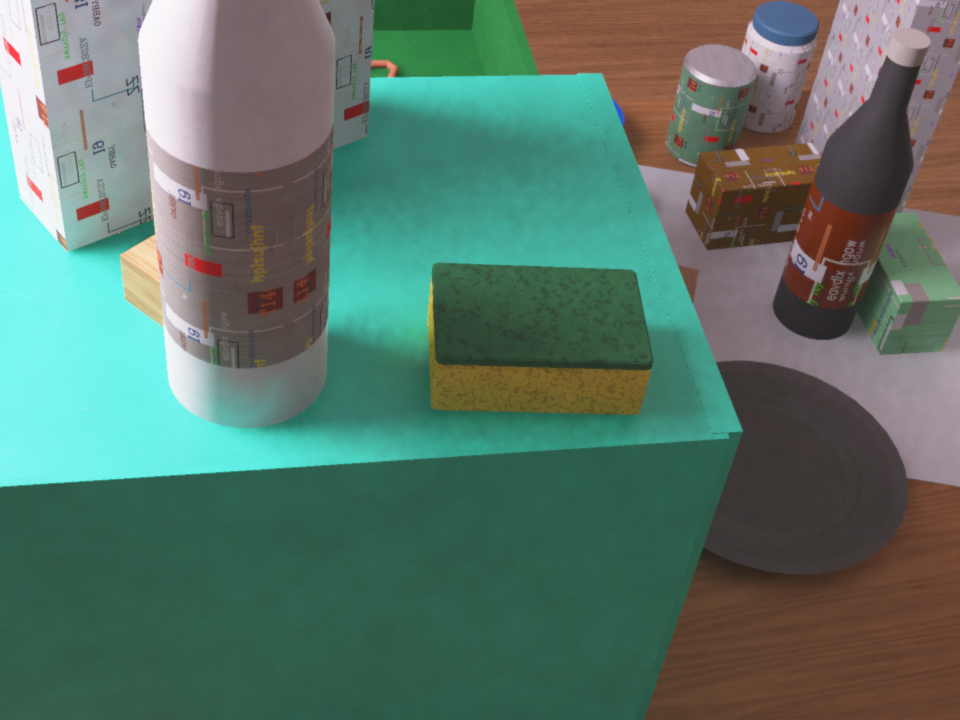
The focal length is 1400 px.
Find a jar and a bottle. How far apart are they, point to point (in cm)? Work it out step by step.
Jar: at (778, 63), depth ≈ 145.8 cm
Bottle: at (852, 201), depth ≈ 119.0 cm
Offset across the image ≈ 17.4 cm
Depth offset = 145.8 - 119.0 = 26.8 cm
Distance = sqrt(offset across the image^2 + depth offset^2) = sqrt(17.4^2 + 26.8^2) = 32.0 cm
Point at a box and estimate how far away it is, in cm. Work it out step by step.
Position in the image: (909, 293)
Edge pixels: (892, 353), (934, 245)
Size in pixels = sqrt((934 - 892)^2 + (353 - 245)^2) = 116 px
Real size ≈ 11.0 cm
Depth = focal length * real size / size in pixels = 1400 * 11.0 / 116 = 132.8 cm
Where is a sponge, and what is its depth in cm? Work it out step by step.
Position in the image: (537, 339)
Edge pixels: (428, 336), (649, 341)
Size in pixels = sqrt((649 - 428)^2 + (341 - 336)^2) = 221 px
Real size ≈ 10.5 cm
Depth = focal length * real size / size in pixels = 1400 * 10.5 / 221 = 66.5 cm
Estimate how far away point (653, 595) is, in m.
0.768
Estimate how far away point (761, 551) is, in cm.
110.5
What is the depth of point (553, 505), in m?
0.694
